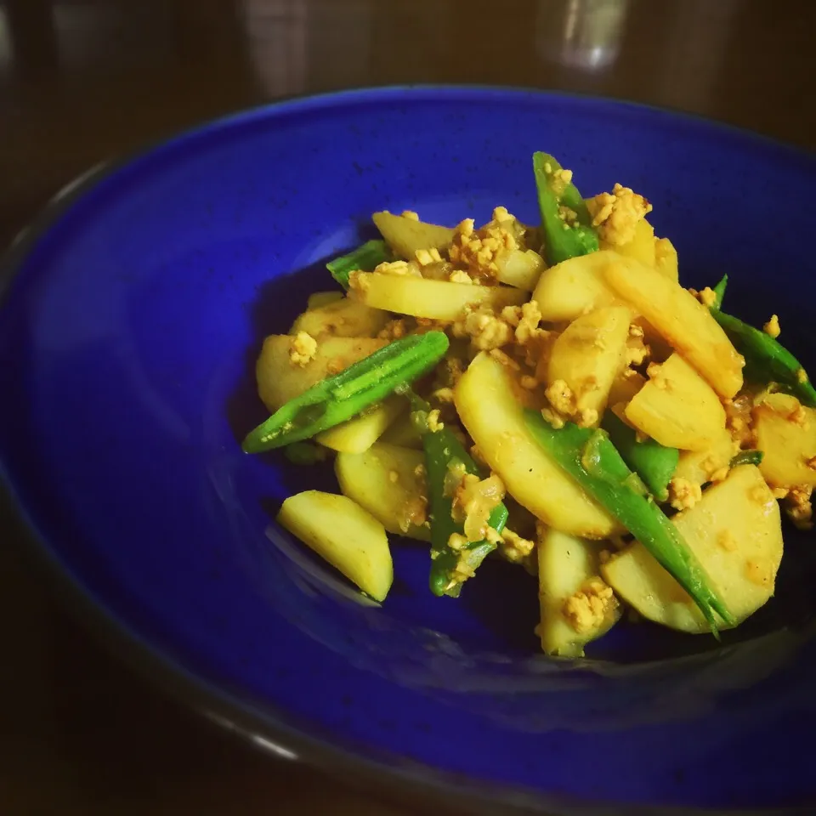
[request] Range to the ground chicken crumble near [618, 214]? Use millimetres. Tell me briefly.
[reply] The depth of the ground chicken crumble near [618, 214] is 312 mm.
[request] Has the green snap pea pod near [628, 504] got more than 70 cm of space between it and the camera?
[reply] No.
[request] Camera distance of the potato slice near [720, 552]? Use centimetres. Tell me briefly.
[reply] The distance between the lens and the potato slice near [720, 552] is 29 cm.
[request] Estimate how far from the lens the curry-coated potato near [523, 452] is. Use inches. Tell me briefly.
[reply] The curry-coated potato near [523, 452] sits 11 in from the camera.
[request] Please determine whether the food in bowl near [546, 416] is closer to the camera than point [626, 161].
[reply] Yes.
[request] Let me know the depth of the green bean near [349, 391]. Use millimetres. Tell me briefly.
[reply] The estimated depth of the green bean near [349, 391] from the camera is 301 mm.
